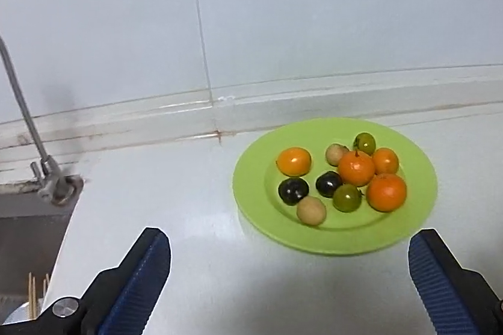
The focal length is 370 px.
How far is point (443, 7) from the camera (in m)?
0.46
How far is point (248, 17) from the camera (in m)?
0.43
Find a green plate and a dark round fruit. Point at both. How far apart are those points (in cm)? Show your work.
Green plate: pixel (365, 231), depth ~ 33.1 cm
Dark round fruit: pixel (292, 190), depth ~ 36.1 cm
Offset in the image plane ~ 7.7 cm
Depth offset = 36.1 - 33.1 = 3.0 cm
Distance = sqrt(offset in the image plane**2 + depth offset**2) = sqrt(7.7**2 + 3.0**2) = 8.3 cm
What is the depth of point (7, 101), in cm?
42.7
